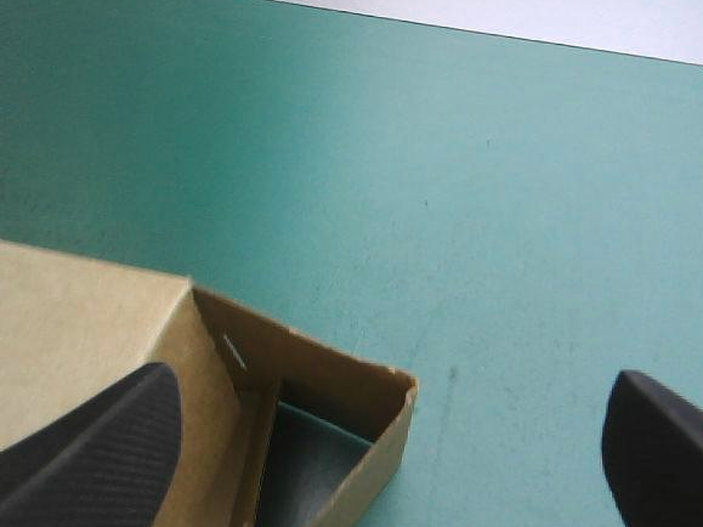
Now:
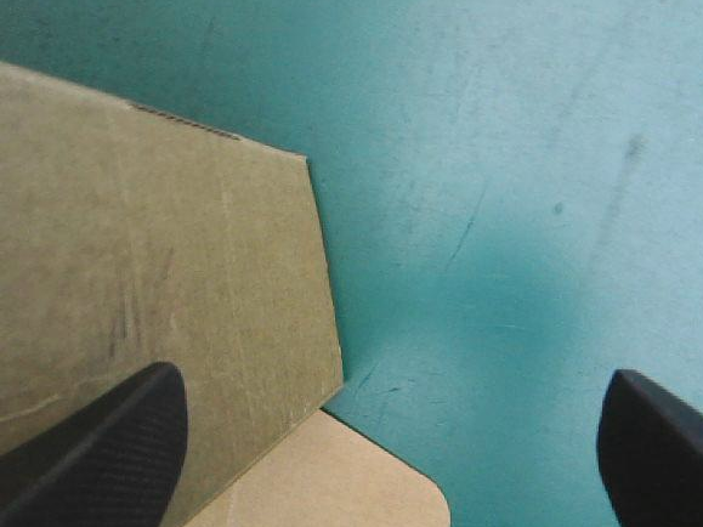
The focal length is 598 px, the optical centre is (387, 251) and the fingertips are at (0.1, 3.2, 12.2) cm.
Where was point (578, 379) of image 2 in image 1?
[440, 526]
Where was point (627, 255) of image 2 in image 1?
[458, 438]
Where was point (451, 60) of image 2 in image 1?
[347, 327]
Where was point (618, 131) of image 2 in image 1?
[443, 365]
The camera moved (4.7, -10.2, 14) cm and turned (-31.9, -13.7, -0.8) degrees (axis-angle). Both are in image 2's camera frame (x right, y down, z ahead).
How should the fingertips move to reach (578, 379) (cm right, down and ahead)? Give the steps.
Same point in image 1: (440, 526)
Lens distortion: small
Without the rotation = (440, 526) rotated by (31.9, 13.7, 0.8) degrees = (581, 180)
Disparity in y = 180 - 379 = -199 px
Pixels from centre = 180 - 251 = -71 px
Depth = (focal length * move down - pixels from centre * move ahead) / disparity = (598 * (-10.2) - (-71) * 14) / (-199) = (-6099.6 - (-994)) / (-199) = -5105.6 / (-199) = 25.7 cm
Right of the camera = (x - centre x) * depth / focal length = (578 - 387) * 25.7 / 598 = 8.2 cm
Down from the camera = (y - centre y) * depth / focal length = (379 - 251) * 25.7 / 598 = 5.5 cm
From the fingertips = (right, down, depth) - fingertips = (8.2, 5.5, 25.7) - (0.1, 3.2, 12.2) = (8.1, 2.3, 13.5) cm
Between the fingers? no
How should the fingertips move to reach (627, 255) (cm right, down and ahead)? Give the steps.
Same point in image 1: (458, 438)
Lens distortion: small
Without the rotation = (458, 438) rotated by (31.9, 13.7, 0.8) degrees = (611, 97)
Disparity in y = 97 - 255 = -158 px
Pixels from centre = 97 - 251 = -154 px
Depth = (focal length * move down - pixels from centre * move ahead) / disparity = (598 * (-10.2) - (-154) * 14) / (-158) = (-6099.6 - (-2156)) / (-158) = -3943.6 / (-158) = 25.0 cm
Right of the camera = (x - centre x) * depth / focal length = (627 - 387) * 25.0 / 598 = 10.0 cm
Down from the camera = (y - centre y) * depth / focal length = (255 - 251) * 25.0 / 598 = 0.2 cm
From the fingertips = (right, down, depth) - fingertips = (10.0, 0.2, 25.0) - (0.1, 3.2, 12.2) = (9.9, -3.0, 12.8) cm
Between the fingers? no
